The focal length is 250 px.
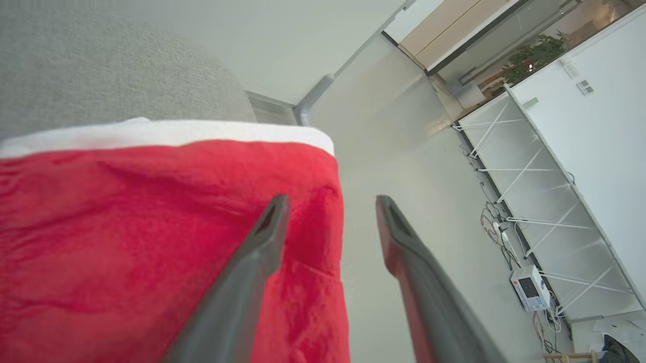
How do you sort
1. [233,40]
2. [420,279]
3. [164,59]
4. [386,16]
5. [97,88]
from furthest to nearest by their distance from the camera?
[386,16] → [233,40] → [164,59] → [97,88] → [420,279]

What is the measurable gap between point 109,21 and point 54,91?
10.1 centimetres

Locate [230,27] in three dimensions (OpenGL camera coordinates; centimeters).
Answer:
(-19.2, 31.9, -51.2)

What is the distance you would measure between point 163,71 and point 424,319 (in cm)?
26.5

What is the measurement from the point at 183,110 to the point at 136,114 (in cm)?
4.0

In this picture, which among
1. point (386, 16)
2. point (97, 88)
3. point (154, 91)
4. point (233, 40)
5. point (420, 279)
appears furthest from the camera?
point (386, 16)

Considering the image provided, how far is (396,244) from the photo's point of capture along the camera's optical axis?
8.0 cm

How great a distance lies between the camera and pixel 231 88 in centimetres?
28.8

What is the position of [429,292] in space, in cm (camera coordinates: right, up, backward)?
(2.8, -2.9, -6.5)

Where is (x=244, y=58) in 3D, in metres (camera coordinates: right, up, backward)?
(-0.186, 0.290, -0.589)

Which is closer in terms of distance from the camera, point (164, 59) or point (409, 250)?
point (409, 250)

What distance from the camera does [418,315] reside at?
64 mm

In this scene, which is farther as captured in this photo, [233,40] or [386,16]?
[386,16]

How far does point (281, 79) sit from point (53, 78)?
0.59 metres

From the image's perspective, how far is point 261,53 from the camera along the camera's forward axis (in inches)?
23.50

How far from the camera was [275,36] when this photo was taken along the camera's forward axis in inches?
22.59

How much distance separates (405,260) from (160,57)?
0.27 metres

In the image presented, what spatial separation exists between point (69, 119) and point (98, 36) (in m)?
0.09

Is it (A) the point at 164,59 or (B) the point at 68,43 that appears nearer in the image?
(B) the point at 68,43

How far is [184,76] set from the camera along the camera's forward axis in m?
0.24

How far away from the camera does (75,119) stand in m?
0.15

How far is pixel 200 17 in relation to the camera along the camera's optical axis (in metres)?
0.47

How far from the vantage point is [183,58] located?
0.25 m
